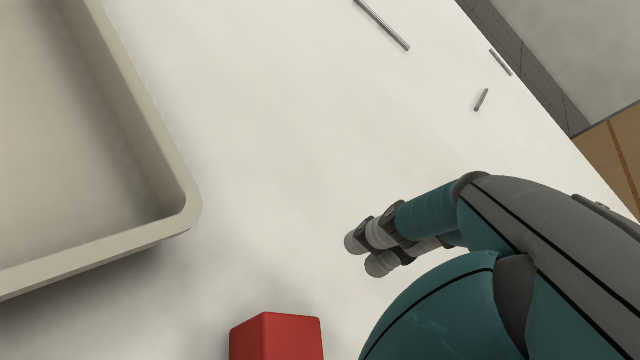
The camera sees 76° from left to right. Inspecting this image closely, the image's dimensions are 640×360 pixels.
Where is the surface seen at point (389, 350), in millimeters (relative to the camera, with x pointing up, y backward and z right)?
(-33, -79, 13)

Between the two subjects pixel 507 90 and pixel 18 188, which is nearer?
pixel 18 188

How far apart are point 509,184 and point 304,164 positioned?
16.8 cm

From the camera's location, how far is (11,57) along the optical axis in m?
0.167

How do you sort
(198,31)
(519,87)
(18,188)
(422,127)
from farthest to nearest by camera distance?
(519,87) → (422,127) → (198,31) → (18,188)

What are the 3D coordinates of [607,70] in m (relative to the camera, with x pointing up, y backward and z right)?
(1.499, -5.645, 3.935)

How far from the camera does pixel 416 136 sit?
37.4 centimetres

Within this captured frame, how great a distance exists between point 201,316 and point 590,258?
0.473ft

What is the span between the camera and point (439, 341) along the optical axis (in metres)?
0.072

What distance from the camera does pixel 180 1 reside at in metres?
0.257

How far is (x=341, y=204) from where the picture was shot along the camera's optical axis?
0.259 m

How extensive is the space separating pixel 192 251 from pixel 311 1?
0.915 feet

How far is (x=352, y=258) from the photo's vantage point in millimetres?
241

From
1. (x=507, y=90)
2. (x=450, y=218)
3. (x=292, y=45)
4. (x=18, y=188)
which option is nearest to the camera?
(x=450, y=218)

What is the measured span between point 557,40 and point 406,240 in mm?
6724

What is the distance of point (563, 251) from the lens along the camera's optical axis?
6.7cm

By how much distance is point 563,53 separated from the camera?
18.866 feet

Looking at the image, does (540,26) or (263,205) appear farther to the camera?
(540,26)

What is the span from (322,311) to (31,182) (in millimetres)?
137

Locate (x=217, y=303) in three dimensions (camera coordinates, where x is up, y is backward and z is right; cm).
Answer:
(-5.2, -17.5, -4.3)

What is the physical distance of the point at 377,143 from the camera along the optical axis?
1.063 ft

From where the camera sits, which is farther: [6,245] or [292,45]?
[292,45]
